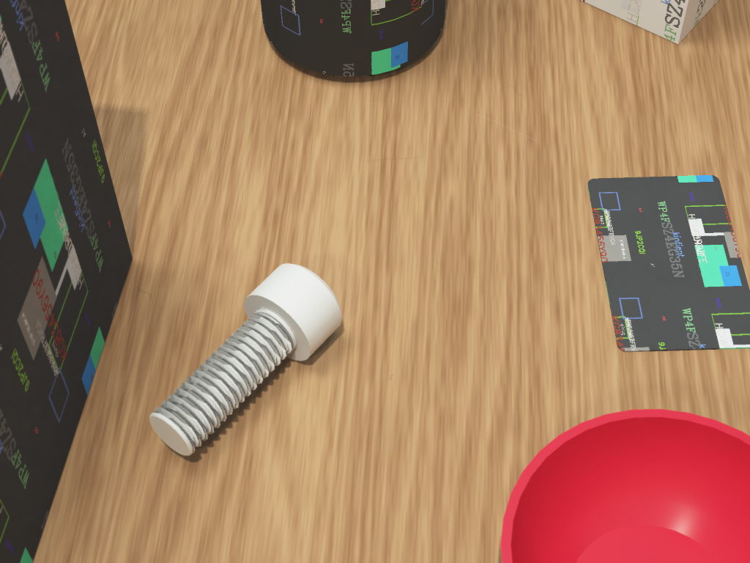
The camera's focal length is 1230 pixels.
- Taking depth into account, what's the distance between the bolt @ <250, 354> and the card @ <671, 264>?
1) 262 mm
2) 169 mm
- 2)
- If I drew a straight line from the spot at pixel <282, 524> to the spot at pixel <93, 227>, how long would it be?
1) 122 mm
2) 231 mm
- 1)
- Let me check the distance from the spot at pixel <579, 499> to the spot at pixel <259, 328>.
1) 124 mm
2) 74 mm
3) 208 mm
- 1)
- Tell me if the bolt @ <250, 354> is beyond 900 mm from the camera.
1) No
2) Yes
- 1)
- In this image, is the spot at pixel <259, 328> over 300 mm away from the camera?
1) No
2) Yes
- 2)
